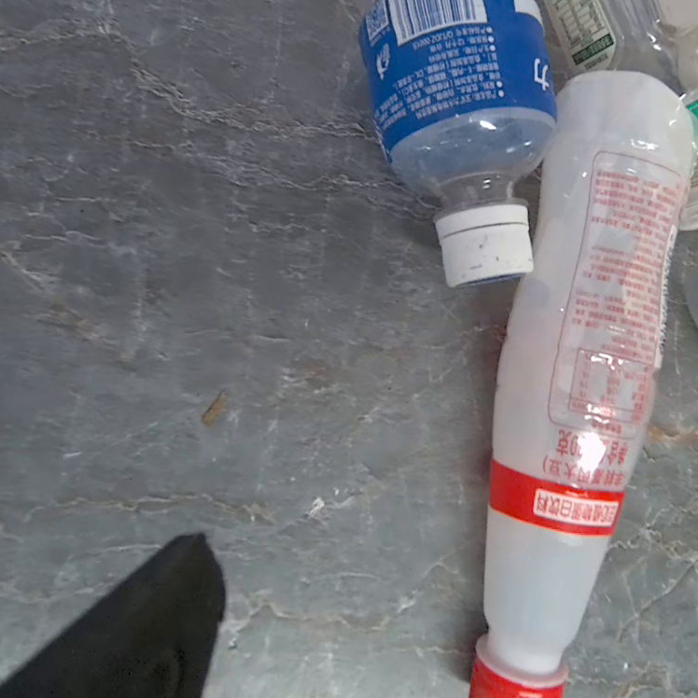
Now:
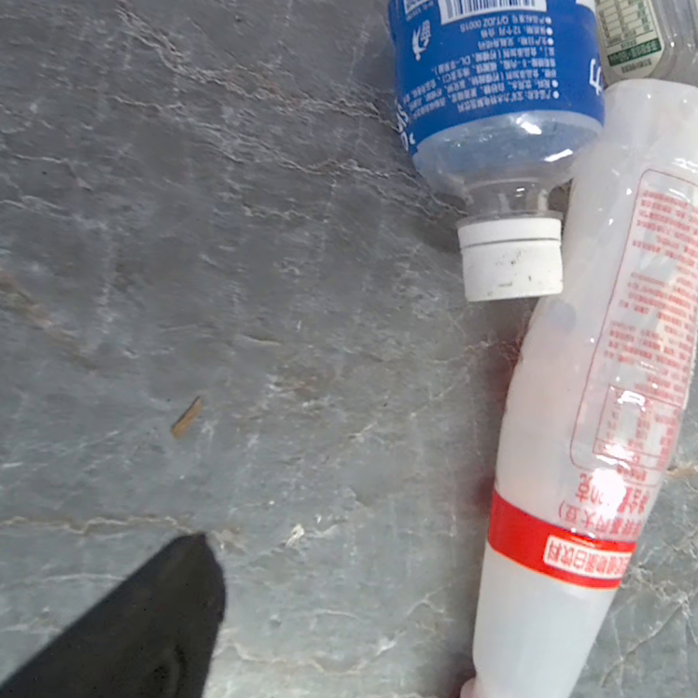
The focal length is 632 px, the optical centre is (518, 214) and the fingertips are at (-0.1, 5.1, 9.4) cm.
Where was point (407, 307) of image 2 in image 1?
[402, 300]
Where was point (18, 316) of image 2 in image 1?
[69, 331]
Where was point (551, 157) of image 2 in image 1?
[509, 149]
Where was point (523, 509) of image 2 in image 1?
[514, 468]
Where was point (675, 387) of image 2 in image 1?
[642, 346]
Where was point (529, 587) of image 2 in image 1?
[526, 539]
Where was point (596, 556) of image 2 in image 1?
[581, 505]
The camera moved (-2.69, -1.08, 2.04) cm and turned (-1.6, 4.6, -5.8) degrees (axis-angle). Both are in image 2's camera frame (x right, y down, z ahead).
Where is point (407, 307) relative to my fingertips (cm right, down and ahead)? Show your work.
Match in image 1: (402, 300)
Lens distortion: small
With the camera's turn undone = (402, 300) rotated by (1.6, -4.6, 5.8) degrees = (342, 269)
Shift in x = 342 - 407 = -65 px
Pixels from centre = 342 - 518 = -176 px
Depth = (focal length · move right - pixels from centre · move ahead) / shift = (632 · (-2.69) - (-176) · 2.04) / (-65) = (-1700.08 - (-359.04)) / (-65) = -1341.04 / (-65) = 20.6 cm
Right of the camera ≈ -3.6 cm
Down from the camera ≈ 2.8 cm
From the fingertips = (right, down, depth) - fingertips = (-3.6, 2.8, 20.6) - (-0.1, 5.1, 9.4) = (-3.5, -2.3, 11.2) cm
Between the fingers? no
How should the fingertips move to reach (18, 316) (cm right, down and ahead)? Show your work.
Match in image 1: (69, 331)
Lens distortion: small
With the camera's turn undone = (69, 331) rotated by (1.6, -4.6, 5.8) degrees = (-20, 268)
Shift in y = 268 - 316 = -48 px
Pixels from centre = 268 - 214 = 54 px
Depth = (focal length · move down - pixels from centre · move ahead) / shift = (632 · (-1.08) - 54 · 2.04) / (-48) = (-682.56 - 110.16) / (-48) = -792.72 / (-48) = 16.5 cm
Right of the camera ≈ -13.1 cm
Down from the camera ≈ 2.5 cm
From the fingertips = (right, down, depth) - fingertips = (-13.1, 2.5, 16.5) - (-0.1, 5.1, 9.4) = (-13.0, -2.6, 7.1) cm
Between the fingers? no
